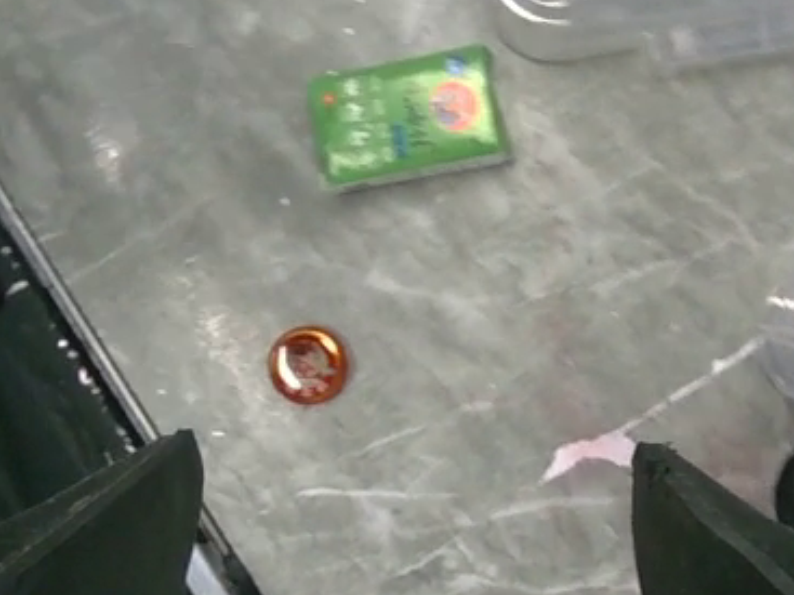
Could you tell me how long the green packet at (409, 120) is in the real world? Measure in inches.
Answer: 2.3
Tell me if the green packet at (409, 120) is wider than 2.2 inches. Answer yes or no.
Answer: no
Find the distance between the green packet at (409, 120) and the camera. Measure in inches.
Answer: 11.4
